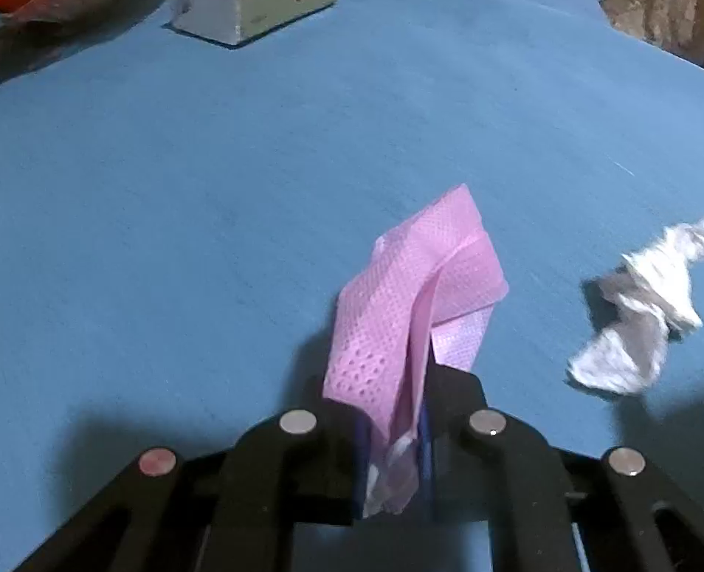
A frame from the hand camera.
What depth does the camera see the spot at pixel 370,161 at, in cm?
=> 22.0 cm
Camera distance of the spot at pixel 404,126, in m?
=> 0.238 m
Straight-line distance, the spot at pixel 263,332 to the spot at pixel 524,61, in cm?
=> 27.8 cm
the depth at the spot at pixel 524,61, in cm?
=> 29.5 cm
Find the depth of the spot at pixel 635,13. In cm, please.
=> 148.8 cm
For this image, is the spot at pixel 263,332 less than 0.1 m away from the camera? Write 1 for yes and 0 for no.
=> 0
